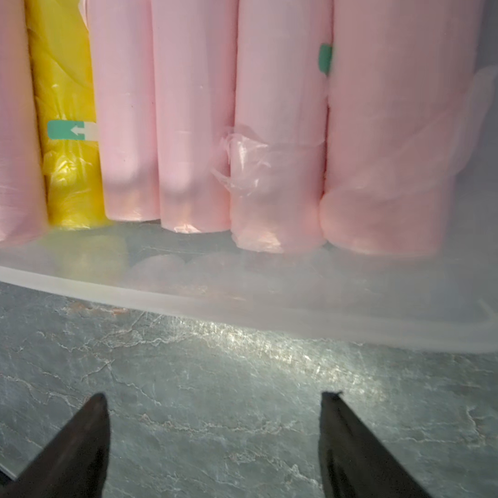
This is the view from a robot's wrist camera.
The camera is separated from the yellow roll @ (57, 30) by 16.4 centimetres.
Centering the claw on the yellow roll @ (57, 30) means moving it 8.3 centimetres left and 10.8 centimetres up.
